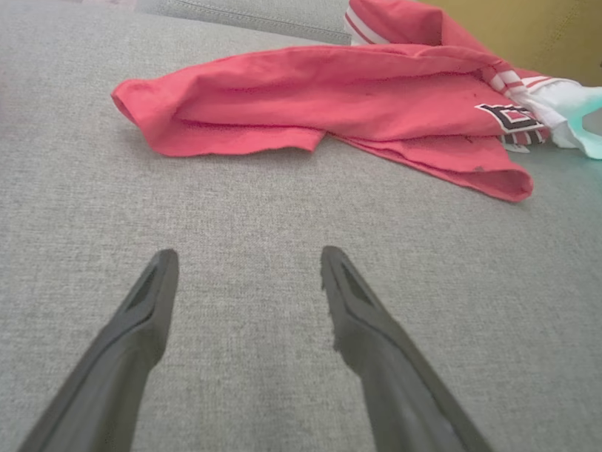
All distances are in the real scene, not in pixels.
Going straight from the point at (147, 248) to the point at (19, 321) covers 2.1 inches.
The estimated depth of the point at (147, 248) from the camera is 5.7 inches.
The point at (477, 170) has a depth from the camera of 9.3 inches.
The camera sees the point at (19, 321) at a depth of 4.4 inches.
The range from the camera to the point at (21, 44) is 8.6 inches.
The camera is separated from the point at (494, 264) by 7.9 inches.
